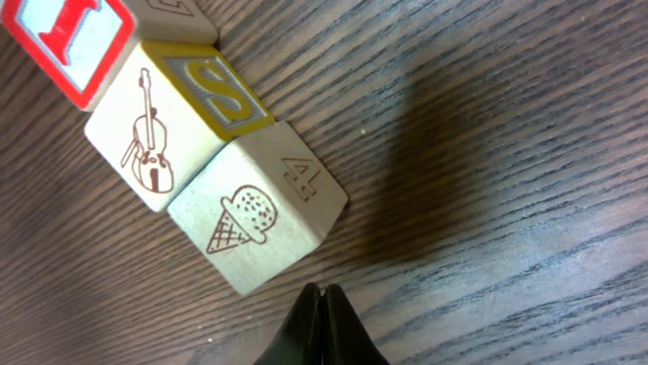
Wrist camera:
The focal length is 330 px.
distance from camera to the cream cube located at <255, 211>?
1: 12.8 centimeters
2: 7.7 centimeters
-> 2
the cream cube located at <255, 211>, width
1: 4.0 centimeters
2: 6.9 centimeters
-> 1
